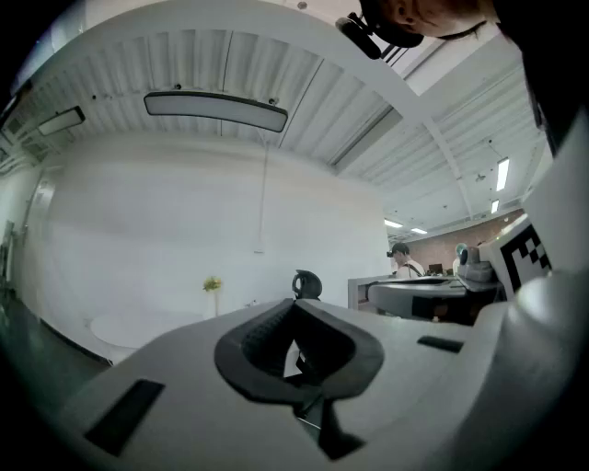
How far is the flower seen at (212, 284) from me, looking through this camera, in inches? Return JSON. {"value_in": 33}
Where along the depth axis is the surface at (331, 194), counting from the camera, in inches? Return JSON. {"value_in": 70}
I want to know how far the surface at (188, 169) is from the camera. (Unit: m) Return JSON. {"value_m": 1.10}
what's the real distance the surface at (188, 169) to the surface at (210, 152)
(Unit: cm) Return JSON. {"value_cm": 32}
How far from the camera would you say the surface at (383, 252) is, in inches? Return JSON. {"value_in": 76}
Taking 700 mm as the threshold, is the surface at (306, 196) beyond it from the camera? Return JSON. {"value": true}
